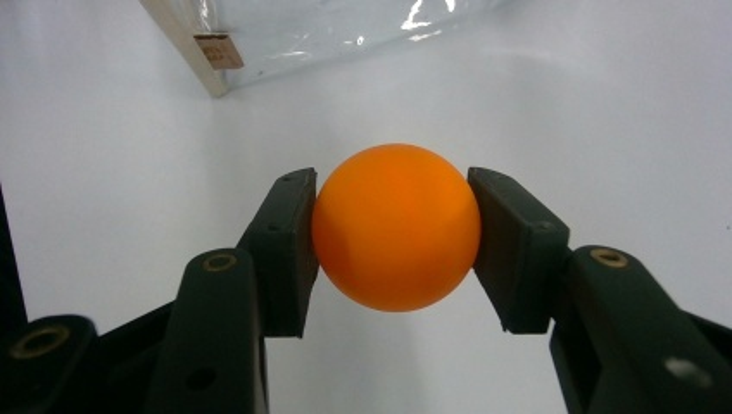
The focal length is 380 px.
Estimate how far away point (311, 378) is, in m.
0.235
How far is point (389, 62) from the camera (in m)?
0.238
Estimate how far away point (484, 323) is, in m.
0.227
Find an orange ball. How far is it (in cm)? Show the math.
Location: (394, 213)
Opposite edges: (313, 226), (479, 226)
Size in the image = 479 − 313 = 166 px
Physical size ≈ 4.2 cm
Depth = focal length × physical size / size in the image = 380 × 4.2 / 166 = 9.6 cm
